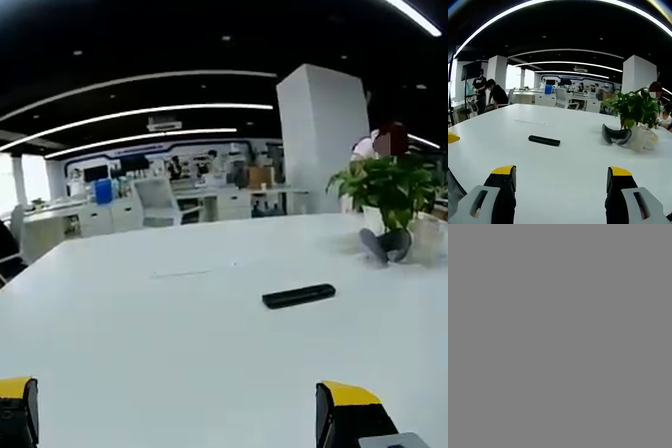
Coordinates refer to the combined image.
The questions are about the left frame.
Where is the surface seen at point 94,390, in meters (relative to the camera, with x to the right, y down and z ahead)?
(-0.151, 0.198, 0.226)

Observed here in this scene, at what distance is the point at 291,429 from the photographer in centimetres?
18.3

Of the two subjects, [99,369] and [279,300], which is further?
[279,300]

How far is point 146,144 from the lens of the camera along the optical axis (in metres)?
4.667

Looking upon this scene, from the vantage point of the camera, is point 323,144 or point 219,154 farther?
point 219,154

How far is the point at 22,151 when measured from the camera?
147.36 inches

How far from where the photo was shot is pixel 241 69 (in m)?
2.973

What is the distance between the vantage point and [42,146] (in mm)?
3999

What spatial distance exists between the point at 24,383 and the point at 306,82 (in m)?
3.323

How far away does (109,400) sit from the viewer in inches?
8.40

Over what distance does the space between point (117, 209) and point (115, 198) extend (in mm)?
803

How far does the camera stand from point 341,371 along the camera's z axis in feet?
0.838

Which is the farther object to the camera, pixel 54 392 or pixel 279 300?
pixel 279 300

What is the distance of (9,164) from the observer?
344.4cm

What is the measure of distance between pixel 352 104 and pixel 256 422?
343.1cm

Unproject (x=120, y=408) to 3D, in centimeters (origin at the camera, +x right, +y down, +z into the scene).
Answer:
(-10.6, 20.0, 20.4)

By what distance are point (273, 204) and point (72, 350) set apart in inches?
140.12
